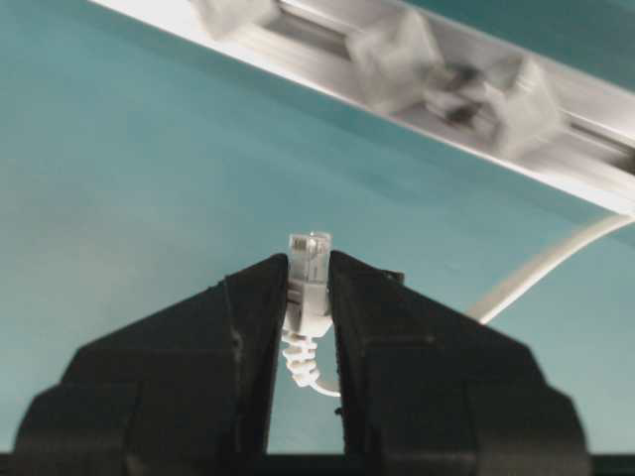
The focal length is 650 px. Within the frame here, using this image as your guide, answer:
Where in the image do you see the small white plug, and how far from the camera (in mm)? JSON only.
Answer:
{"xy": [310, 265], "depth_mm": 159}

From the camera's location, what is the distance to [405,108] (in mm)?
173

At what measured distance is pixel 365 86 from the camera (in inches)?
6.81

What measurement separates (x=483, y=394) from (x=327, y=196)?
145 millimetres

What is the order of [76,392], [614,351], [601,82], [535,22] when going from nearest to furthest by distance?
[76,392] < [601,82] < [535,22] < [614,351]

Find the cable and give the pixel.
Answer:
(540, 265)

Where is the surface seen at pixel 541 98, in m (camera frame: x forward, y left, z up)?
(0.163, -0.058, 0.038)

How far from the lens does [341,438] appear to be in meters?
0.238

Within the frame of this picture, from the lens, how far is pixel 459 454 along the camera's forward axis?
6.9 cm

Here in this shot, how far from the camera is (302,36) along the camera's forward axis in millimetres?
177

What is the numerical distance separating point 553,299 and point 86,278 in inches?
6.54

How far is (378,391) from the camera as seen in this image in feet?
0.259

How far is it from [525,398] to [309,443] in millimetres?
175

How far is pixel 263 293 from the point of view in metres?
0.115

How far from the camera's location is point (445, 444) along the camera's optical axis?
70 mm

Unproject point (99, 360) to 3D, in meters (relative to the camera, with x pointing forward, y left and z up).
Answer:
(0.081, 0.027, -0.014)

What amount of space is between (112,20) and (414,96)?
11.0 centimetres

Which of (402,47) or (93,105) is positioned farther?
(93,105)

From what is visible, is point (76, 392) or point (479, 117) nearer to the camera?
point (76, 392)
